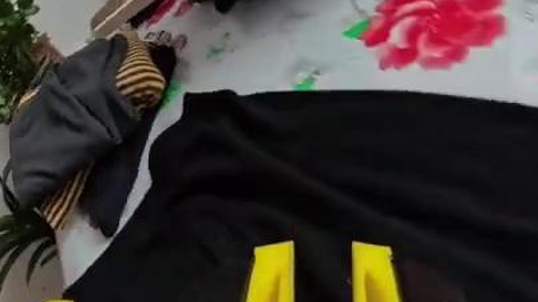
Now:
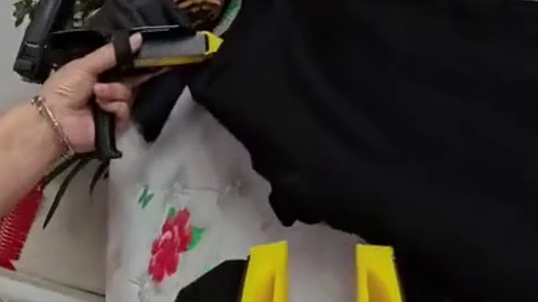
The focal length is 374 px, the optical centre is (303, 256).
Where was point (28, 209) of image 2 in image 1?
out of view
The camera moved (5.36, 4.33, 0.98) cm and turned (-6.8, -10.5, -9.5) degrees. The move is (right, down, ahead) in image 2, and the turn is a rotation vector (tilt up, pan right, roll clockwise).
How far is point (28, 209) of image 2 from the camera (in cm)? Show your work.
Same point in image 1: out of view, so can't triangulate
Depth by eye ≈ 138.3 cm
